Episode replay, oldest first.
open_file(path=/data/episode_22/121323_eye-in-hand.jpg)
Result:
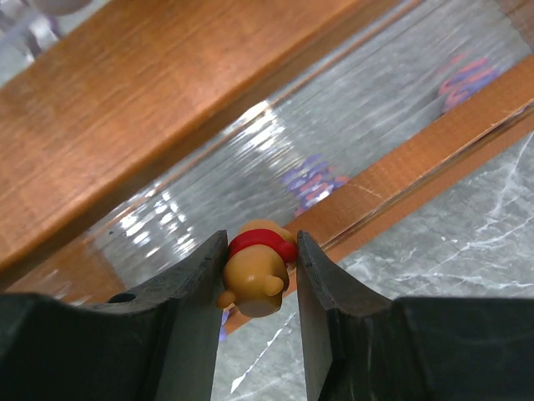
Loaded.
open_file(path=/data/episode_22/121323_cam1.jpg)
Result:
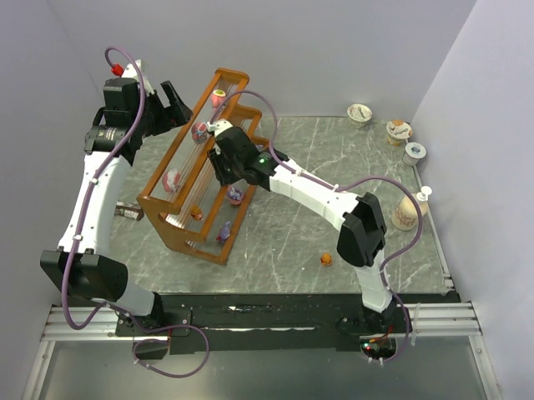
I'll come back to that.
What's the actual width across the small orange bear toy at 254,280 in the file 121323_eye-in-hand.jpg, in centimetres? Roughly 2.5 centimetres.
